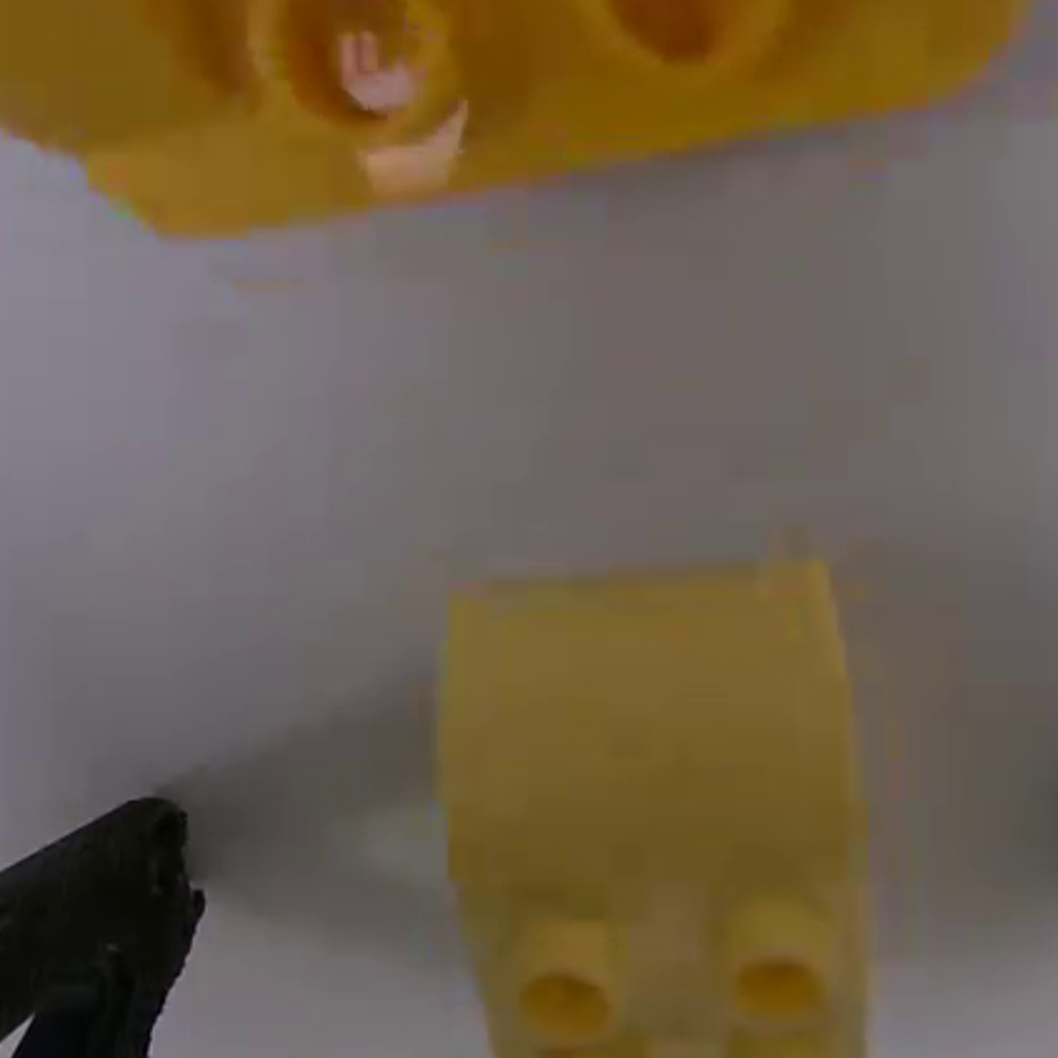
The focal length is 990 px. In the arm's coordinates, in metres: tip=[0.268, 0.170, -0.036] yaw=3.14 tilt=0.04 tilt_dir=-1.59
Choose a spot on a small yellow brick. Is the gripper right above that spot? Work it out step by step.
Small yellow brick: at (656, 759)
Where the gripper would land: (658, 851)
Gap right in the picture ≈ 0.000 m
Gap up in the picture ≈ 0.024 m
Picture right, in the arm's axes = (cos(yaw), sin(yaw)) = (cos(3.14), sin(3.14)) = (-1.000, 0.002)
Picture up, in the arm's axes = (-sin(yaw), cos(yaw)) = (-0.002, -1.000)
Move = gap right · picture right + gap up · picture up = 0.000 · (-1.000, 0.002) + 0.024 · (-0.002, -1.000) = (0.000, -0.024) m
Goal = tip + move = (0.268, 0.170) + (0.000, -0.024) = (0.268, 0.146) m
Distance to move = √(0.000² + (-0.024)²) = 0.024 m
Lined up (within 0.02 m)? 0.024 ≥ 0.02, so no
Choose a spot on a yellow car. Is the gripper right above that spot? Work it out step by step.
Yellow car: at (523, 28)
Where the gripper would land: (658, 851)
Gap right in the picture ≈ -0.006 m
Gap up in the picture ≈ 0.072 m
Picture right, in the arm's axes = (cos(yaw), sin(yaw)) = (cos(3.14), sin(3.14)) = (-1.000, 0.002)
Picture up, in the arm's axes = (-sin(yaw), cos(yaw)) = (-0.002, -1.000)
Move = gap right · picture right + gap up · picture up = -0.006 · (-1.000, 0.002) + 0.072 · (-0.002, -1.000) = (0.006, -0.072) m
Goal = tip + move = (0.268, 0.170) + (0.006, -0.072) = (0.274, 0.098) m
Distance to move = √(0.006² + (-0.072)²) = 0.072 m
Lined up (within 0.02 m)? 0.072 ≥ 0.02, so no
